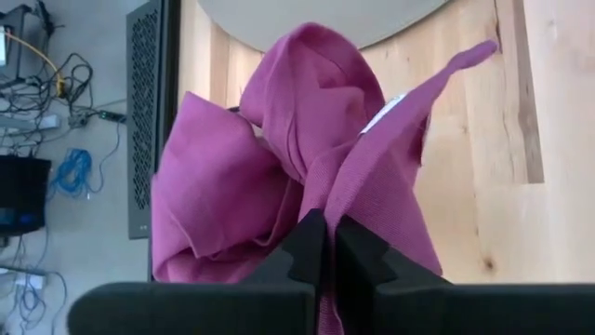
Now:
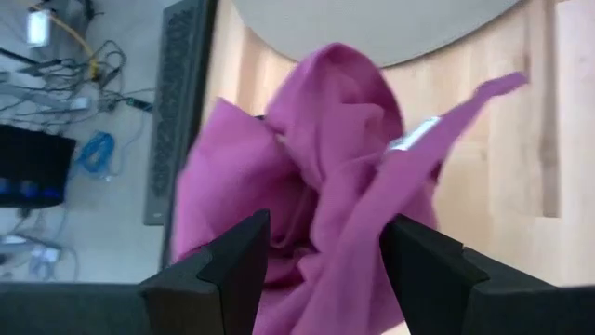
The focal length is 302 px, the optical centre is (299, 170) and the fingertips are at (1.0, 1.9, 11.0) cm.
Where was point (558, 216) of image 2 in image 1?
[543, 181]
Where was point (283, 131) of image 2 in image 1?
[259, 122]
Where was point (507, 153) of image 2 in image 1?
[487, 123]
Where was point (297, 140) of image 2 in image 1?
[274, 130]
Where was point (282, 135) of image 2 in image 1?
[258, 126]
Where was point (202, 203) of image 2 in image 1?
[176, 205]
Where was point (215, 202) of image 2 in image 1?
[190, 203]
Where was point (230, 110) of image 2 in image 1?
[199, 103]
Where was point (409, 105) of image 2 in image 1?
[386, 86]
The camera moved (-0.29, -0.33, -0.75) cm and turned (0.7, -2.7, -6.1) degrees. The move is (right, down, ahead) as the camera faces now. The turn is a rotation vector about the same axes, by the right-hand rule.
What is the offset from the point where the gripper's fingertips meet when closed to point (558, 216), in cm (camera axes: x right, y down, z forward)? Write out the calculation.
Match in image 1: (543, 181)
Lens distortion: small
With the camera's turn undone = (543, 181) rotated by (-0.7, 2.7, 6.1) degrees = (565, 213)
Disparity in x = 565 - 558 = 7 px, too small to triangulate
Estimated depth: about 20.9 cm
Right of the camera: about 18.1 cm
Down from the camera: about 3.2 cm
Offset = (right, down, depth) - fingertips = (18.1, 3.2, 20.9) - (1.0, 1.9, 11.0) = (17.1, 1.3, 9.9) cm
Between the fingers? no
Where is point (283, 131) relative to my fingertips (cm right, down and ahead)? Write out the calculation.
Match in image 1: (259, 122)
Lens distortion: small
With the camera's turn undone = (259, 122) rotated by (-0.7, 2.7, 6.1) degrees = (279, 123)
Disparity in y = 123 - 131 = -8 px, too small to triangulate
Estimated depth: about 13.6 cm
Right of the camera = (x - centre x) * depth / focal length = (283 - 299) * 13.6 / 302 = -0.7 cm
Down from the camera = (y - centre y) * depth / focal length = (131 - 170) * 13.6 / 302 = -1.8 cm
Offset = (right, down, depth) - fingertips = (-0.7, -1.8, 13.6) - (1.0, 1.9, 11.0) = (-1.7, -3.7, 2.6) cm
Between the fingers? no
